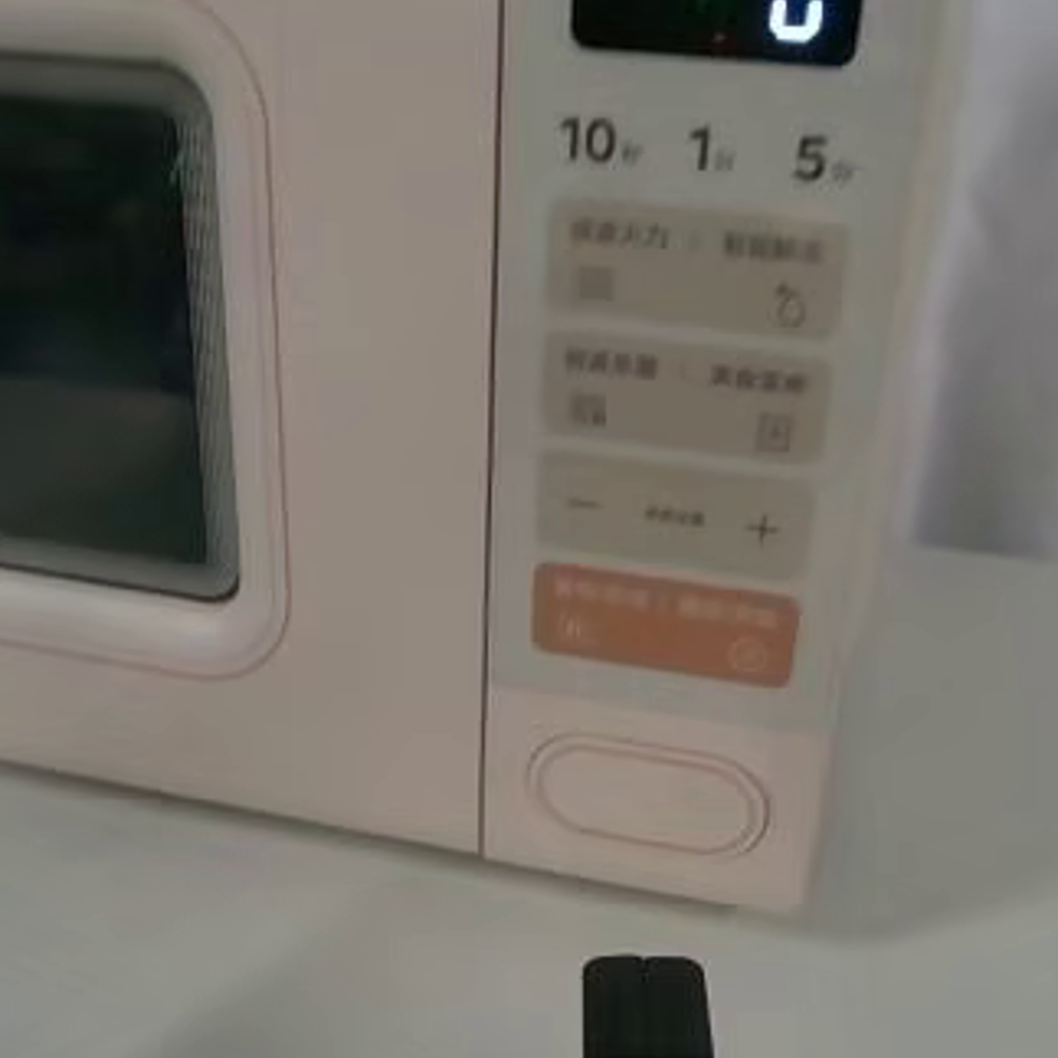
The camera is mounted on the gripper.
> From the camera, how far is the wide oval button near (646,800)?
12.1 in
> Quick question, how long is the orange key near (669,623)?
2.3 in
